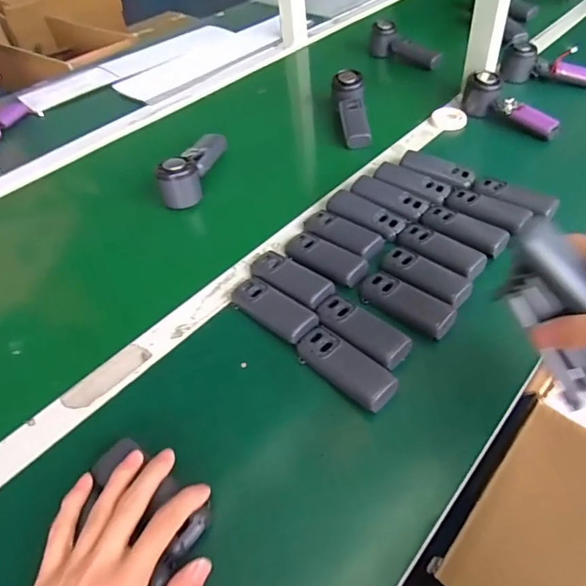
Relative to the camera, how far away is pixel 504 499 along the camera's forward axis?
1.395 ft

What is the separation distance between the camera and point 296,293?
0.504 m

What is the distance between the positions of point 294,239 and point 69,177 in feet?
2.284

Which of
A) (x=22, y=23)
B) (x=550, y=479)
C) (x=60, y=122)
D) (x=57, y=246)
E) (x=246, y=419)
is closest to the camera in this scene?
(x=550, y=479)

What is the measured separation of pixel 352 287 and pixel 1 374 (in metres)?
1.061

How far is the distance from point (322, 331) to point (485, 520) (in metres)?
0.238

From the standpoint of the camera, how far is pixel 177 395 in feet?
1.595

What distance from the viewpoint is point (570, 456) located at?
0.398 metres

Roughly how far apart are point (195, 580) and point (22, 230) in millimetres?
943

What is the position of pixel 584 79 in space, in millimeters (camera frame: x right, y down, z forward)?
(507, -371, 752)

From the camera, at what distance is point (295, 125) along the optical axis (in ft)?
3.677

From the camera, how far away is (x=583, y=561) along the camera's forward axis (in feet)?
1.262

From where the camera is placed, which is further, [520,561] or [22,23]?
[22,23]

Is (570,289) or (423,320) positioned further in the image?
(423,320)

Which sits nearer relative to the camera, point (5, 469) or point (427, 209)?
point (5, 469)

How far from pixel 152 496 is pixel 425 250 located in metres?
0.375

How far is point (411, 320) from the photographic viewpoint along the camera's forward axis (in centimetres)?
46.9

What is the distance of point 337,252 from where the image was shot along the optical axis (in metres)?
0.536

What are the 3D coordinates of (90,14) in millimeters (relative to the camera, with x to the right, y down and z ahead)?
(-665, -918, 1528)

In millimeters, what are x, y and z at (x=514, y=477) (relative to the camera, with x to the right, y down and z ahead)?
(209, 173, 423)

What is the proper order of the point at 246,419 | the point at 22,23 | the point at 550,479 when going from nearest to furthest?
the point at 550,479 < the point at 246,419 < the point at 22,23

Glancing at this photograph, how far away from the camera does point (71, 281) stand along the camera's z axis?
1197 mm

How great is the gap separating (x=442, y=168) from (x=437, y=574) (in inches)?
19.14
